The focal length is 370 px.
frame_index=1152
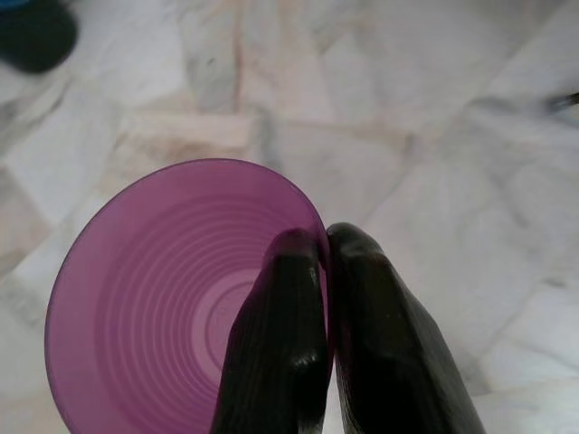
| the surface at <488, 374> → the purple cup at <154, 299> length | 70.4 centimeters |
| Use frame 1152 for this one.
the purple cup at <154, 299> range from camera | 13.1 centimeters |
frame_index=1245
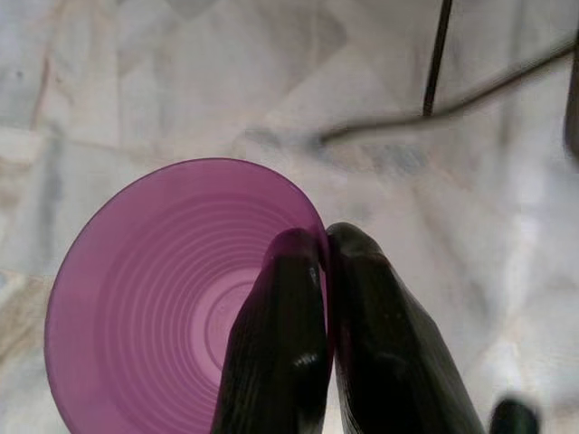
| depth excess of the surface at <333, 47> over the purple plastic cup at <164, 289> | 72.4 centimeters |
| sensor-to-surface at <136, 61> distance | 87.1 centimeters |
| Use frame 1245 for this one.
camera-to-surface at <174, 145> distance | 82.1 centimeters |
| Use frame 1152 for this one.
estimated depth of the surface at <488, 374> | 65.6 centimeters |
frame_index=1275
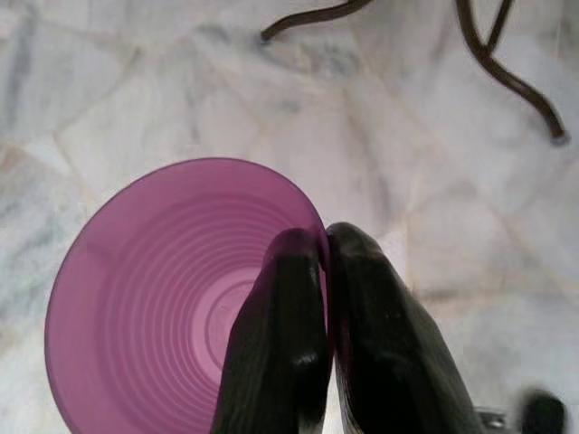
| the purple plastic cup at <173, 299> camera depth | 13.8 centimeters |
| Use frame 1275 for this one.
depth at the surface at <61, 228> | 78.8 centimeters |
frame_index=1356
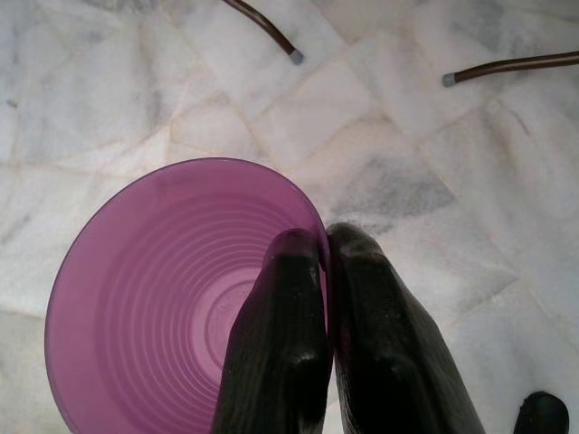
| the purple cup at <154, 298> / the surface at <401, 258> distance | 63.7 centimeters |
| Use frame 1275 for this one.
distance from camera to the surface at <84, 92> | 84.6 centimeters |
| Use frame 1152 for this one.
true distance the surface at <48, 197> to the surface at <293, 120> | 59.0 centimeters |
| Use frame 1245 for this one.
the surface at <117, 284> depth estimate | 12.0 centimeters |
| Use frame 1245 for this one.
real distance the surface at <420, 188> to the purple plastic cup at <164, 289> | 68.3 centimeters |
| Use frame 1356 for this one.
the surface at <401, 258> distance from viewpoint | 71.3 centimeters |
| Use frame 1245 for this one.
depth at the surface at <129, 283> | 12.4 centimeters |
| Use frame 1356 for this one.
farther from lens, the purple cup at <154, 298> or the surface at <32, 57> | the surface at <32, 57> |
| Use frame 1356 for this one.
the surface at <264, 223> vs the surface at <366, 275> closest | the surface at <366, 275> |
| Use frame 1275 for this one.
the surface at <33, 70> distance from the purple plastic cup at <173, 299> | 100.1 centimeters |
